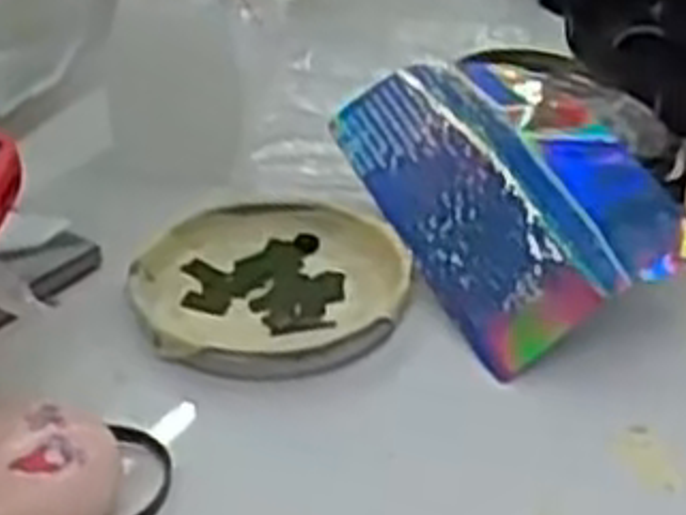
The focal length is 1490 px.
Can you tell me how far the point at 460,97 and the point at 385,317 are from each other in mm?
94

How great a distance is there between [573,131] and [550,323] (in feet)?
0.260

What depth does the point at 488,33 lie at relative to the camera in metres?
0.605

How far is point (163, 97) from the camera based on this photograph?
500 millimetres

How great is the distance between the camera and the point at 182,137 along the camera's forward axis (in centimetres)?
50.5

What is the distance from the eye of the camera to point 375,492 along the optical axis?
38.0cm

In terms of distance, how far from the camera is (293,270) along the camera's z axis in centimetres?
46.3

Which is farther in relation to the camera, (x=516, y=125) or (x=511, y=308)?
(x=516, y=125)

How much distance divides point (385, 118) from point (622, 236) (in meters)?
0.096

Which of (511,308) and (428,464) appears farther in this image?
(511,308)

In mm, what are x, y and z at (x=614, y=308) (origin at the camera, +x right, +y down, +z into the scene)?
(76, 14, 415)

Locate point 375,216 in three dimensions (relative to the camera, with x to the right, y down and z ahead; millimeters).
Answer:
(10, -13, 468)

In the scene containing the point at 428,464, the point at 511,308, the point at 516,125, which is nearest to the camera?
the point at 428,464

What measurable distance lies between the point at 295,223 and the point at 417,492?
12.6 centimetres

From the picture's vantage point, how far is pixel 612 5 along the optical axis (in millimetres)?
507

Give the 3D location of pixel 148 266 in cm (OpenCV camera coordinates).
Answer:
(-5.8, 0.3, 45.6)

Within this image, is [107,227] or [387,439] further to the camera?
[107,227]

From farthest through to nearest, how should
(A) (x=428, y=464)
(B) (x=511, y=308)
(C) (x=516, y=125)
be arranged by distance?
(C) (x=516, y=125) > (B) (x=511, y=308) > (A) (x=428, y=464)

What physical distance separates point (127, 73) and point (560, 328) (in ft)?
0.577

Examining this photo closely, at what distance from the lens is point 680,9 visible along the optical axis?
50.9 centimetres

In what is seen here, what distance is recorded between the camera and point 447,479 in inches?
14.97

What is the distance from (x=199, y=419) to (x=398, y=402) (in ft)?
0.177

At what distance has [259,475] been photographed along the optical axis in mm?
383
